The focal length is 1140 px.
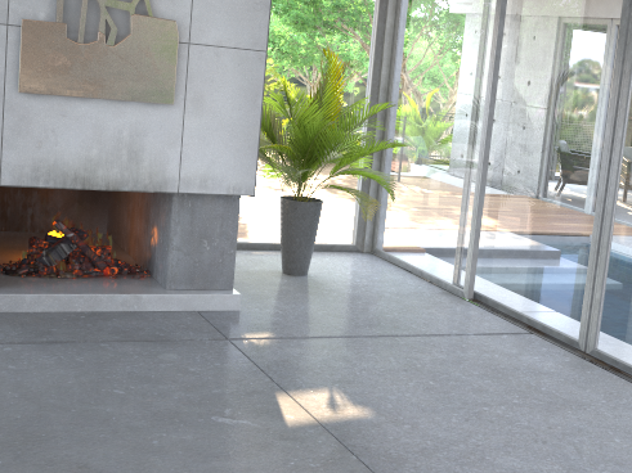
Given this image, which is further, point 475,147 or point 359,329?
point 475,147

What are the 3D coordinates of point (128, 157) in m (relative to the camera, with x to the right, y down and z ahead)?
(-1.15, -0.49, 7.21)

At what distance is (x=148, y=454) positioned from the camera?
4963 millimetres

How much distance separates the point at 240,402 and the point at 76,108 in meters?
2.32

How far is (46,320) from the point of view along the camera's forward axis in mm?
7007

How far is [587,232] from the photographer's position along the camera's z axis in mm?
7305

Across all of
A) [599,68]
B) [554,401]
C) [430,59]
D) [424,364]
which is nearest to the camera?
[554,401]

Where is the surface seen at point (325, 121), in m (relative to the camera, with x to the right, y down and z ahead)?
(0.07, -0.89, 8.88)

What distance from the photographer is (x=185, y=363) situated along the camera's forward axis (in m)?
6.36

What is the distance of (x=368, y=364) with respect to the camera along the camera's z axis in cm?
662

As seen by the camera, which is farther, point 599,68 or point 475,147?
point 475,147

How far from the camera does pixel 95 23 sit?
696 cm

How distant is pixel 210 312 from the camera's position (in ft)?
24.7

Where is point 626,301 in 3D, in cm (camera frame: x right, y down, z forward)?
(191, 40, 690)

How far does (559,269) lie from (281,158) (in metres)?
3.10

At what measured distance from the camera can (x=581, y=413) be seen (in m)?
6.00

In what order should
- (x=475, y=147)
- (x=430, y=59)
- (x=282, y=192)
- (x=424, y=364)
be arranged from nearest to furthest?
(x=424, y=364), (x=475, y=147), (x=430, y=59), (x=282, y=192)

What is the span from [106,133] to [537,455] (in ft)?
11.1

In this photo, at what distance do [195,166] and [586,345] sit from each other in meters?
2.77

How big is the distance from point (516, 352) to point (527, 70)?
2.14m

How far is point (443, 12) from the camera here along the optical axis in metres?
9.09

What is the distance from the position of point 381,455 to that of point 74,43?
10.7ft

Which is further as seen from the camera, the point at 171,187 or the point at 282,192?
the point at 282,192
